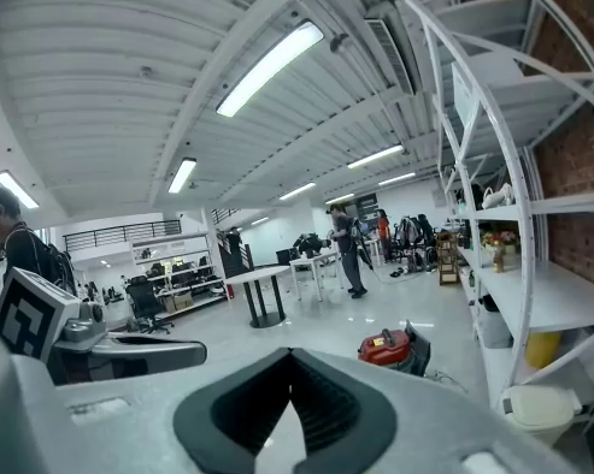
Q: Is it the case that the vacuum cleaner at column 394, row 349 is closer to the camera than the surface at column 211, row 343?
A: yes
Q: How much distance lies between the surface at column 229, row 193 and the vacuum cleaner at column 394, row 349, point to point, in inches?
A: 194.1
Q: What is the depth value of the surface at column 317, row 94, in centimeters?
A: 216.7
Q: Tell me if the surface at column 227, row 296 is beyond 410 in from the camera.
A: no
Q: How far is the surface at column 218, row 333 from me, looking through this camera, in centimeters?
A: 229.7
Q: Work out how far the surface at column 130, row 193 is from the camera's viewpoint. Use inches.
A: 118.0
